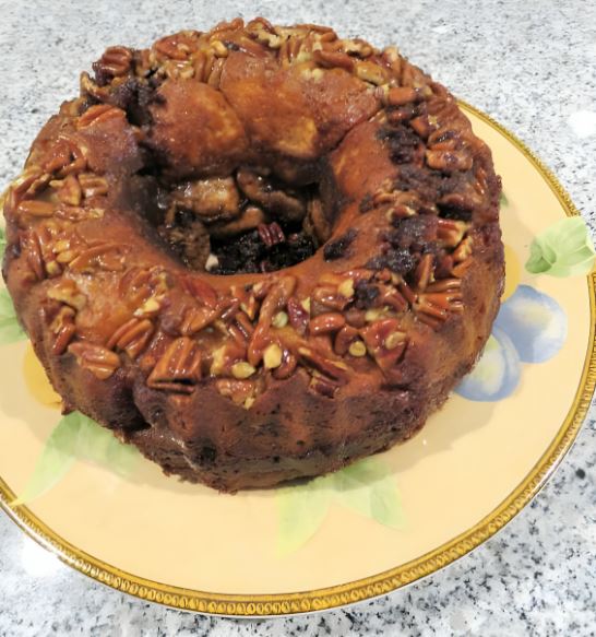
(1) Judging from the image, how far is the cake hole at column 241, row 221 from the surface at column 187, row 306?
(1) 21.9 cm
(2) 3.2 cm
(3) 11.5 cm
(4) 6.0 cm
Solution: 3
(2) The surface at column 476, row 215 vs the cake hole at column 241, row 221: is the first one farther from the camera?
(1) Yes
(2) No
Solution: 2
(3) Between the surface at column 489, row 185 and the surface at column 476, row 215, how far is it?
Solution: 2.1 cm.
(4) What's the depth of the surface at column 56, row 494 in this frame?
(1) 44.2 cm
(2) 84.8 cm
Solution: 1
(5) What is the depth value of the surface at column 489, row 185?
(1) 66.5 cm
(2) 45.2 cm
Solution: 2
(6) Judge whether the surface at column 187, row 306 lies more than 80 cm away from the camera.
(1) No
(2) Yes
Solution: 1
